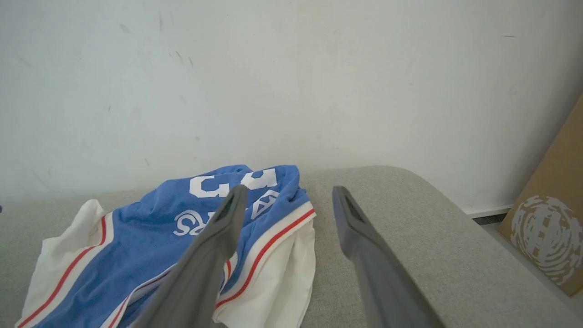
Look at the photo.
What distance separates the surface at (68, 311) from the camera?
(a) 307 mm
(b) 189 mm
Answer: b
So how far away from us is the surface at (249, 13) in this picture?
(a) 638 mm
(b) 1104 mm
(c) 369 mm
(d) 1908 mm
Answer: c
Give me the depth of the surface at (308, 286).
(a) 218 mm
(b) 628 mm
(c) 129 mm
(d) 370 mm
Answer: a
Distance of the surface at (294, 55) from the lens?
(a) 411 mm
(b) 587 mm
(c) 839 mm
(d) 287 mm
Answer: a
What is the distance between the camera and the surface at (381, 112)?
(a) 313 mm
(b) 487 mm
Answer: b
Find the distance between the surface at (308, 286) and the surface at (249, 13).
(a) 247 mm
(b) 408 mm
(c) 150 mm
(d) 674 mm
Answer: b
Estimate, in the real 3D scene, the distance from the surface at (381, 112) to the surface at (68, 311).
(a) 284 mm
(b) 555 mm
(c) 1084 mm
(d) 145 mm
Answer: b
